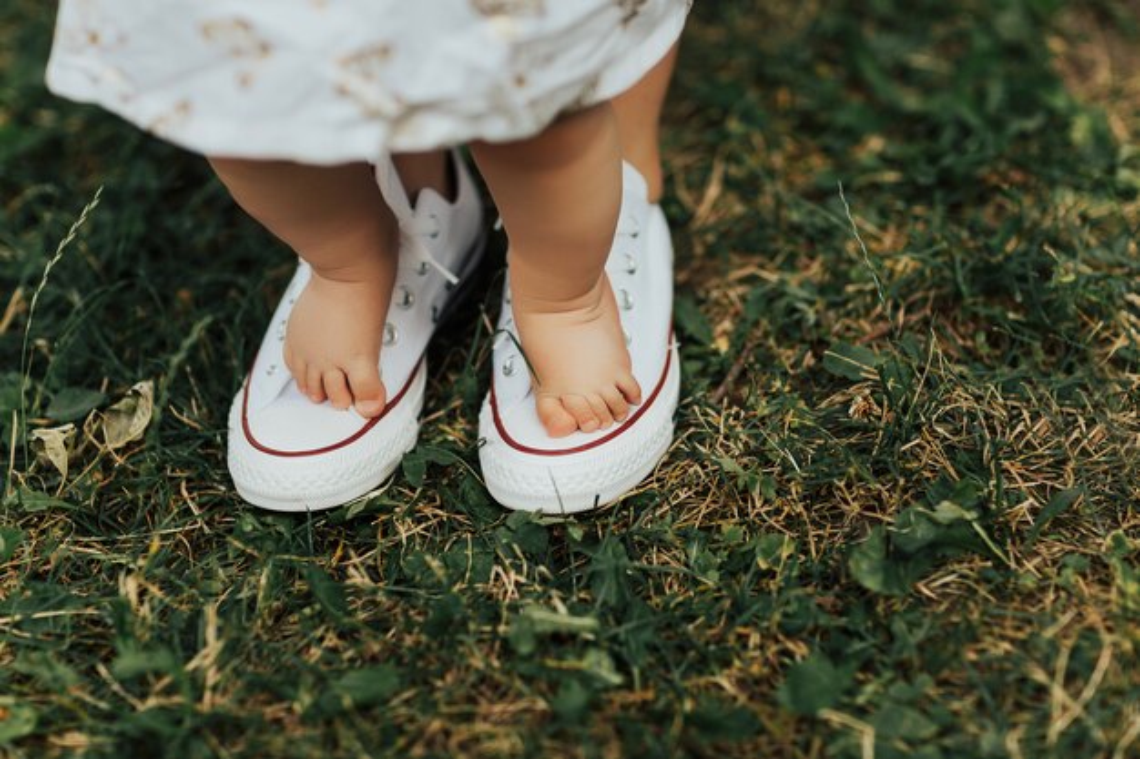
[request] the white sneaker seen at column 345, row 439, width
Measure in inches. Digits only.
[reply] 3.6
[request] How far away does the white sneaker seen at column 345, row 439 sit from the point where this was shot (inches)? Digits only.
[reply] 37.3
